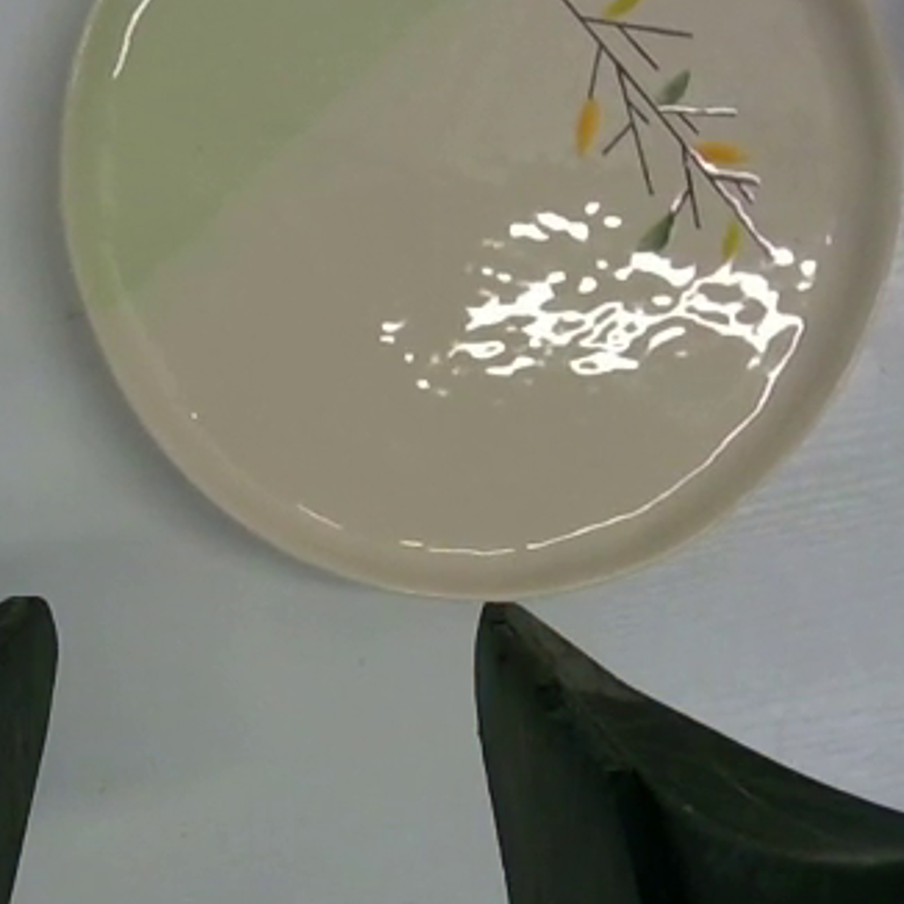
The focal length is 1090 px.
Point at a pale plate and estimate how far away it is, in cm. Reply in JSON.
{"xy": [481, 156], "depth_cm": 27.2}
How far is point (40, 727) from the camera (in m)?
0.15
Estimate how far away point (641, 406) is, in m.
0.28
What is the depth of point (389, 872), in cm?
31.2
